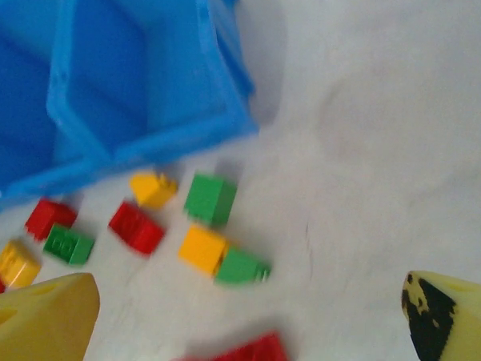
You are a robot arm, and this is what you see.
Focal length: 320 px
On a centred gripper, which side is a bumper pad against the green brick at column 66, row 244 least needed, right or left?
right
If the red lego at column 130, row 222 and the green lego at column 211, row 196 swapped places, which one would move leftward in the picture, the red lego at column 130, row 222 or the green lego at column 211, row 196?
the green lego
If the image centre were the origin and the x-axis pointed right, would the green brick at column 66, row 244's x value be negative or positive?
negative
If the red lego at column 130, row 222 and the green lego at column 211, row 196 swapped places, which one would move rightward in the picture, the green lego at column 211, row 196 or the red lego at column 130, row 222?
the red lego
